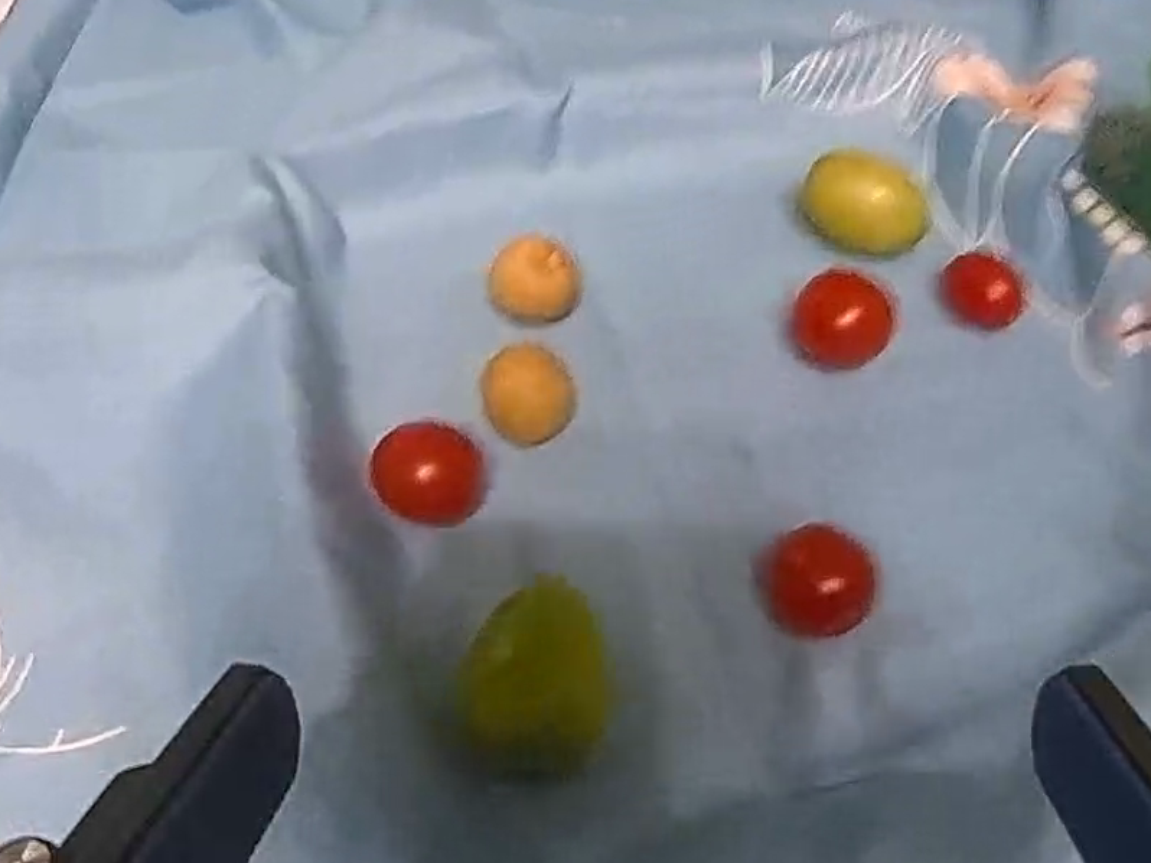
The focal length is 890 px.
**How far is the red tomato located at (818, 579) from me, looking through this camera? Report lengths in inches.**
8.0

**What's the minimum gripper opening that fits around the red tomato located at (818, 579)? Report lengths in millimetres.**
29

